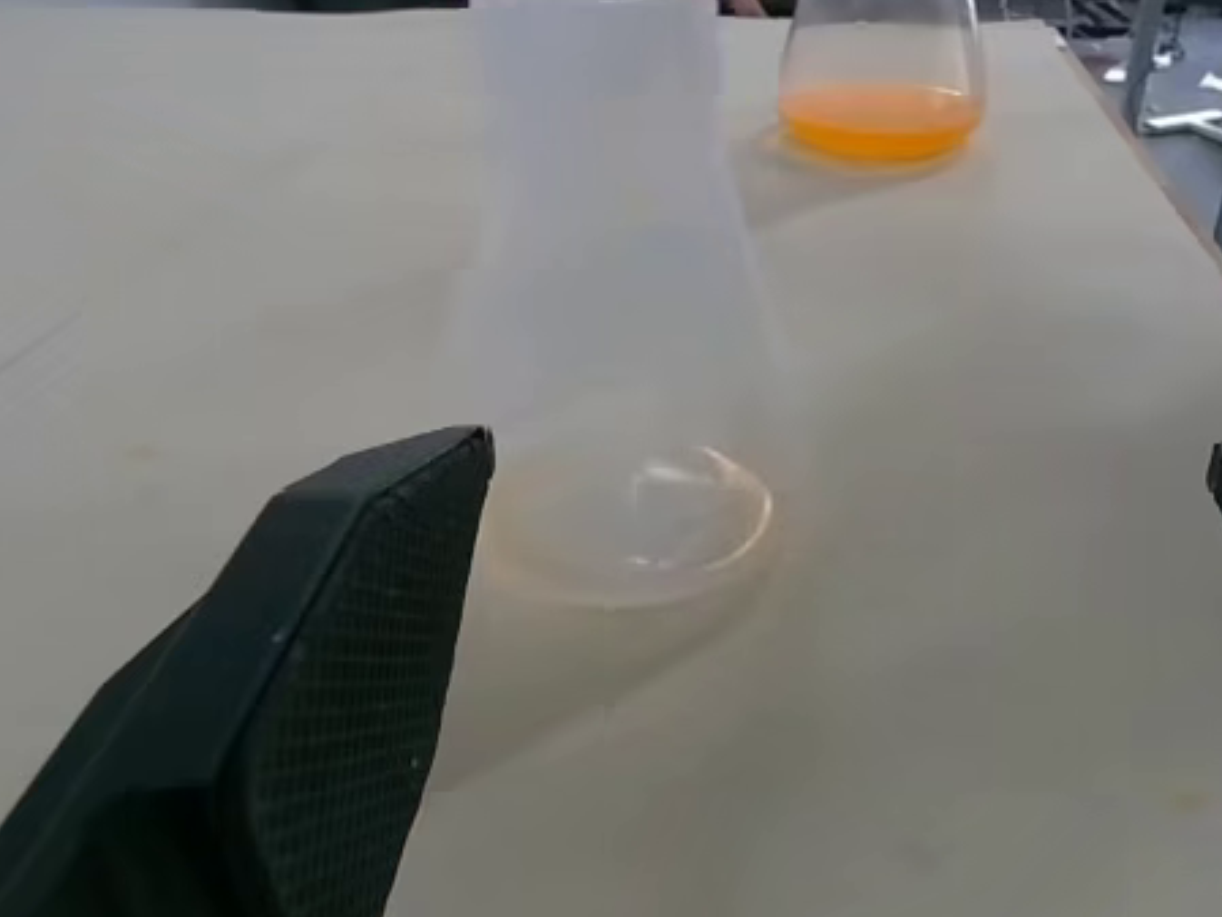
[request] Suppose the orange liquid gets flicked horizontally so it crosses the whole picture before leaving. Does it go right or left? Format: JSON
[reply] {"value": "left"}
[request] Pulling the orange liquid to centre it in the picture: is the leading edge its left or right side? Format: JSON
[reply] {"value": "left"}
